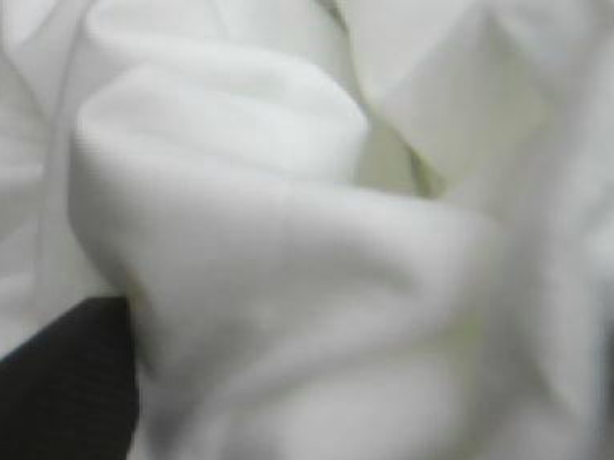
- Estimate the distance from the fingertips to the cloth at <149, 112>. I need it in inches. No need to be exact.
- Approx. 2 inches
